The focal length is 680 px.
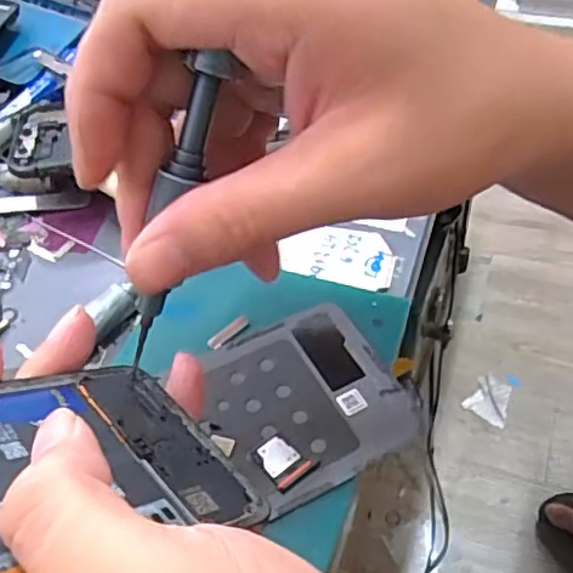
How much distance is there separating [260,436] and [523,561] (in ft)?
2.67

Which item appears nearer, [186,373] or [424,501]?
[186,373]

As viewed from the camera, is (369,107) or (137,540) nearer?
(137,540)

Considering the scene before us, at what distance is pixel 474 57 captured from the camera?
187 mm

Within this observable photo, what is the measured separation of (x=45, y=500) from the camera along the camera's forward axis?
0.14m

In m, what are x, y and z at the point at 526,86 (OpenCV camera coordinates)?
(0.068, -0.056, 0.196)

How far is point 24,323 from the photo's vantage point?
12.47 inches

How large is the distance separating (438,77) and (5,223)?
0.26 metres

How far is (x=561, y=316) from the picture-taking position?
114.3 centimetres

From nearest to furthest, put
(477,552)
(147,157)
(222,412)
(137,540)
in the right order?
(137,540) < (147,157) < (222,412) < (477,552)

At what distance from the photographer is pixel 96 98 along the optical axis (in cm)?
18.5

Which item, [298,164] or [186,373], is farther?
[186,373]

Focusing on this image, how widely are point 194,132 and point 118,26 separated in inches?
1.34

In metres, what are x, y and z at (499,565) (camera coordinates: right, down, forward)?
(0.291, 0.381, 0.919)

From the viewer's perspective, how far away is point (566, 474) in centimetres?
100.0

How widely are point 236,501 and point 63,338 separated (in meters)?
0.07

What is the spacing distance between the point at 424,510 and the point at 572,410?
0.30 m

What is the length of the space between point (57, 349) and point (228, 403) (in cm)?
7.2

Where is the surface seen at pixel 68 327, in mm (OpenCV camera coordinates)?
(-69, 13, 217)

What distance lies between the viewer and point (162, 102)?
0.20 meters

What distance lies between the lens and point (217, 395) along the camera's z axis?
0.26 m

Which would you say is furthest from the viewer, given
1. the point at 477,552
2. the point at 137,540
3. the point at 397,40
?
the point at 477,552

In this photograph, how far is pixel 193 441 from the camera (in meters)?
0.21
